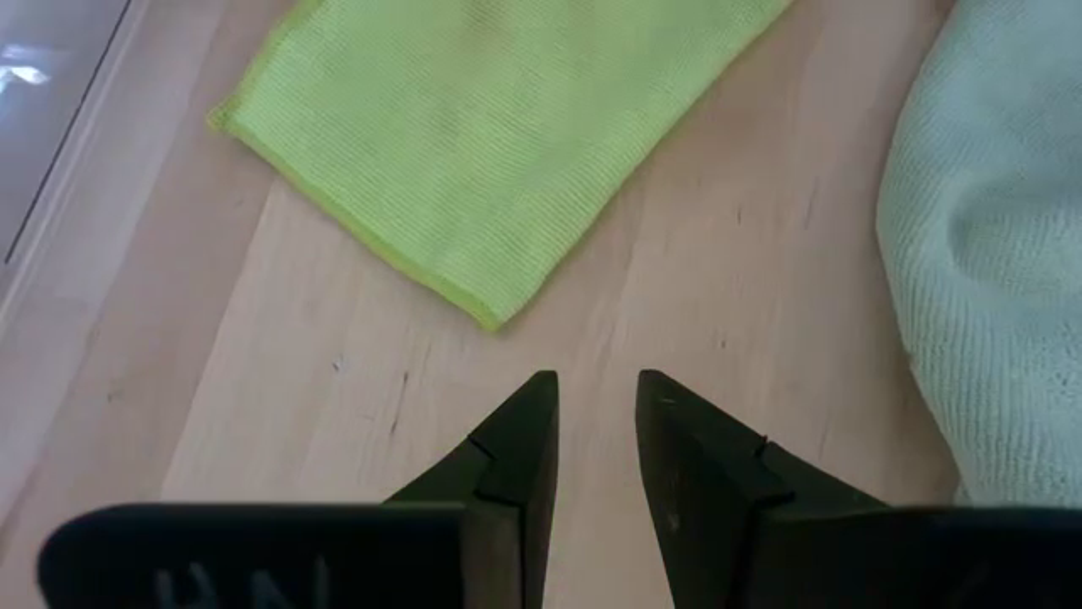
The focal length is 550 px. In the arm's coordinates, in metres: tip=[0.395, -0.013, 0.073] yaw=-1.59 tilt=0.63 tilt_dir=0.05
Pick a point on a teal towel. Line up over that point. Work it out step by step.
Teal towel: pixel (983, 180)
Spot straight below the gripper: (588, 430)
Offset right in the picture: about 0.130 m
Offset up in the picture: about 0.078 m
Picture right, in the arm's axes = (cos(yaw), sin(yaw)) = (cos(-1.59), sin(-1.59)) = (-0.019, -1.000)
Picture up, in the arm's axes = (-sin(yaw), cos(yaw)) = (1.000, -0.019)
Move = offset right * picture right + offset up * picture up = 0.130 * (-0.019, -1.000) + 0.078 * (1.000, -0.019) = (0.076, -0.131) m
Target = tip + move = (0.395, -0.013) + (0.076, -0.131) = (0.471, -0.144) m
Distance to move = sqrt(0.076^2 + (-0.131)^2) = 0.151 m
Lined up already (within 0.02 m)? 0.151 >= 0.02, so no
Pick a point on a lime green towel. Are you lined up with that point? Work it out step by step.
Lime green towel: pixel (460, 117)
Spot straight below the gripper: (588, 430)
Offset right in the picture: about -0.047 m
Offset up in the picture: about 0.118 m
Picture right, in the arm's axes = (cos(yaw), sin(yaw)) = (cos(-1.59), sin(-1.59)) = (-0.019, -1.000)
Picture up, in the arm's axes = (-sin(yaw), cos(yaw)) = (1.000, -0.019)
Move = offset right * picture right + offset up * picture up = -0.047 * (-0.019, -1.000) + 0.118 * (1.000, -0.019) = (0.119, 0.045) m
Target = tip + move = (0.395, -0.013) + (0.119, 0.045) = (0.514, 0.032) m
Distance to move = sqrt(0.119^2 + 0.045^2) = 0.127 m
Lined up (within 0.02 m)? 0.127 >= 0.02, so no
